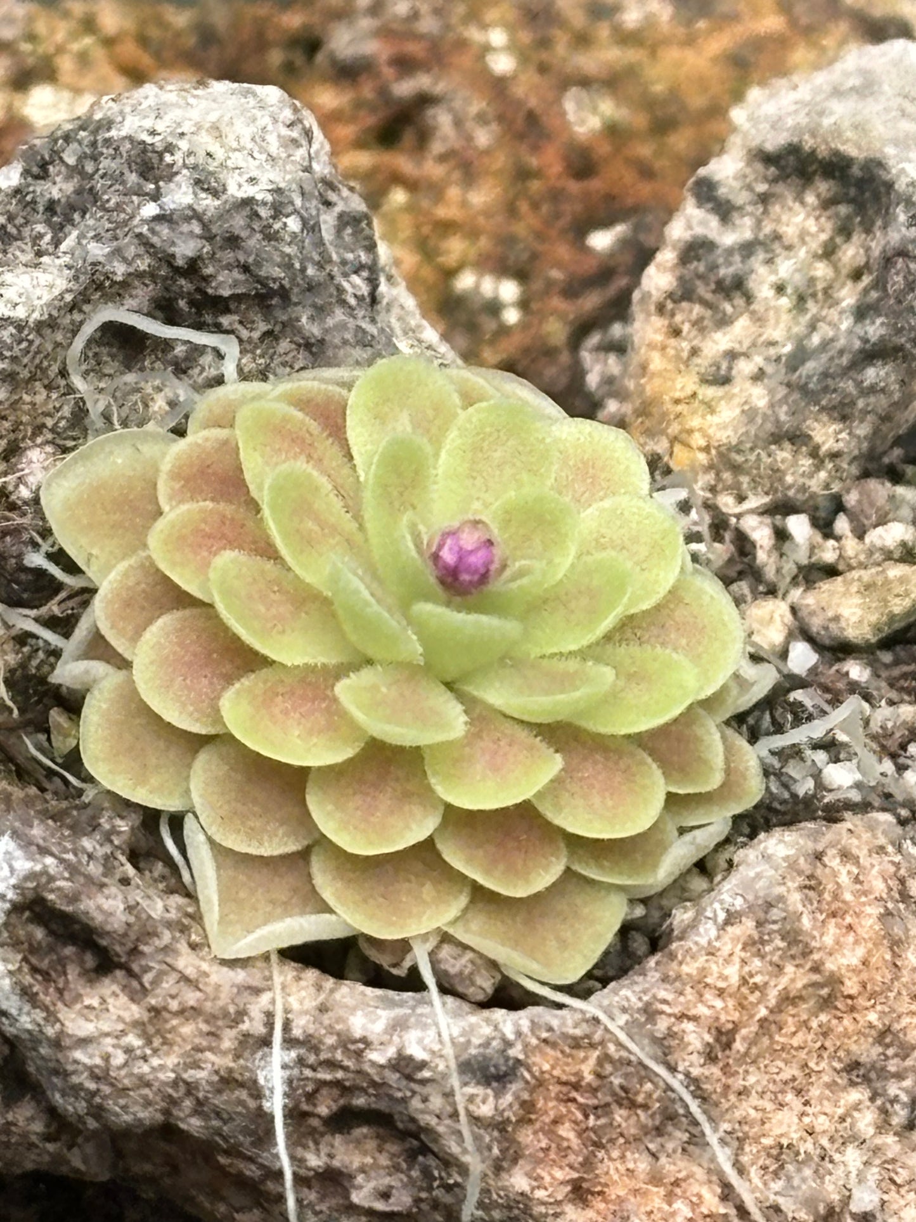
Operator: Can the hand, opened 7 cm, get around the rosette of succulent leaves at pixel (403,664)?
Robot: Yes.
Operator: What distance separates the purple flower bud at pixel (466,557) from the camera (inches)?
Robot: Roughly 3.1 in from the viewpoint.
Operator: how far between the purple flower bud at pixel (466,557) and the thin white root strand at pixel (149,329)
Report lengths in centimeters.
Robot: About 2.1 cm, straight-line.
